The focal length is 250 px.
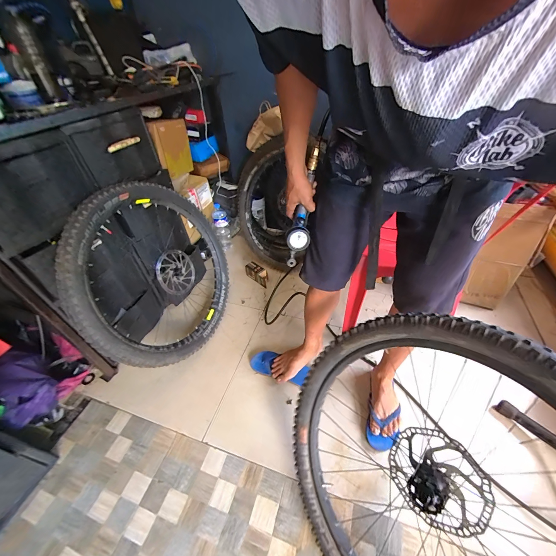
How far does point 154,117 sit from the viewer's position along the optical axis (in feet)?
3.73

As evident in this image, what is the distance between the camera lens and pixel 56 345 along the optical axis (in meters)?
0.99

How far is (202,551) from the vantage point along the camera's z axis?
65.8 cm

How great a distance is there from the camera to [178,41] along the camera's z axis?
4.100 feet

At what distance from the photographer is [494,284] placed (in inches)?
42.89

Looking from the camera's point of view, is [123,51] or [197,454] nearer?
[197,454]

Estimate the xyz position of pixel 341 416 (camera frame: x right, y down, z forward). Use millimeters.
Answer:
(226, 491, 889)

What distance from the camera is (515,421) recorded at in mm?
817

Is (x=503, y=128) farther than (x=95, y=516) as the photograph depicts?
No

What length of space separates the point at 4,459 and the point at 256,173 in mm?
1440

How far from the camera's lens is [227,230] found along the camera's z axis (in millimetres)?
1612

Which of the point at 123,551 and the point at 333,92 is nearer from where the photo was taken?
the point at 333,92

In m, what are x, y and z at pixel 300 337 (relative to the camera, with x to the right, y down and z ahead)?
(0.101, 0.265, 1.121)

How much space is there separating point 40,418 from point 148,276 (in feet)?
1.96

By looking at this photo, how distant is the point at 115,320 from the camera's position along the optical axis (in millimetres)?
990

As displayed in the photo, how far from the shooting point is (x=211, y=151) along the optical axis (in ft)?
4.81

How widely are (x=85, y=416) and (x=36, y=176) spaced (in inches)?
32.79

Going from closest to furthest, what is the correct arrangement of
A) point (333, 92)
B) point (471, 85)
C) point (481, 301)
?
point (471, 85) → point (333, 92) → point (481, 301)

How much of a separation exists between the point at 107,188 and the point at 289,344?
0.89 m

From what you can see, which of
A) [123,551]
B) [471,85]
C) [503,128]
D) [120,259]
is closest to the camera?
[471,85]

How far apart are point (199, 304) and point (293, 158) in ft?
3.12

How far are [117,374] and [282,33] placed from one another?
3.999ft

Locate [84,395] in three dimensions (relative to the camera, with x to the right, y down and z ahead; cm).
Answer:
(-76.9, 46.5, 99.4)
